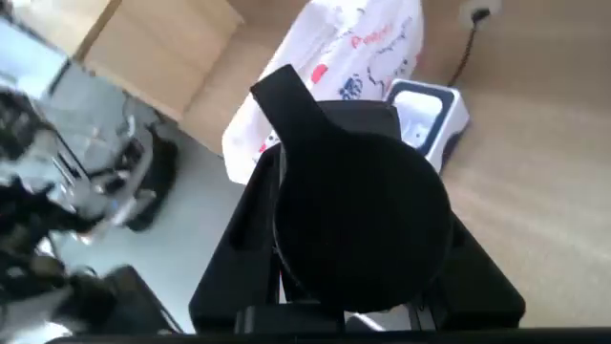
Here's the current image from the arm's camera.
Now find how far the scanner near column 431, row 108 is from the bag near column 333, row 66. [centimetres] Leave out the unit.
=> 13.7
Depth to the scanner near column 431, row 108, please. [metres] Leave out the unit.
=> 0.387
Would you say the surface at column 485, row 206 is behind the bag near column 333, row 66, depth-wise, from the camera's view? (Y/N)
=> N.
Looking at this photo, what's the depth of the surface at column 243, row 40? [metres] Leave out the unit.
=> 0.799
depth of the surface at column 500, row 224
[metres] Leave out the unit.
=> 0.336
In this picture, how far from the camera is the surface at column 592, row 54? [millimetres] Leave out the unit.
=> 360
